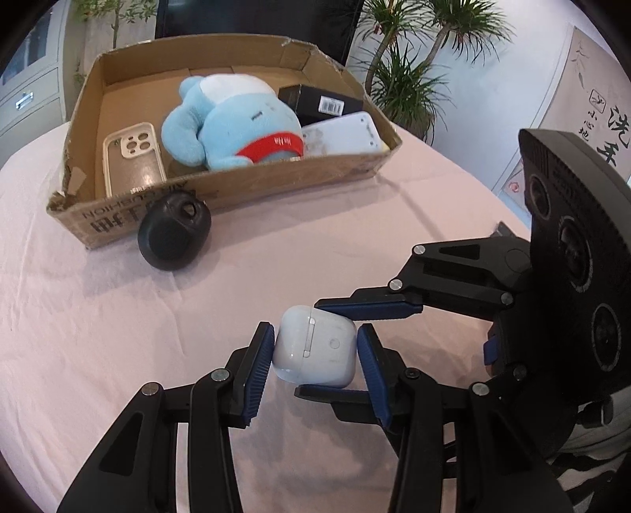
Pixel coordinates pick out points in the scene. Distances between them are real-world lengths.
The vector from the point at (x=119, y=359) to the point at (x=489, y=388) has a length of 219 mm.
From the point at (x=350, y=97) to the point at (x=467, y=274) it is 280 mm.
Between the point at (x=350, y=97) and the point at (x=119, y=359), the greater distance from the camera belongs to the point at (x=350, y=97).
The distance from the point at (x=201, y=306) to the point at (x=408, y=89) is 1503 mm.
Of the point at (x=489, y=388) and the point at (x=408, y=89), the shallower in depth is the point at (x=489, y=388).
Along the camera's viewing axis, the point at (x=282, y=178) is 234 mm out.
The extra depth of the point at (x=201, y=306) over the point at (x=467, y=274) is 55 mm.
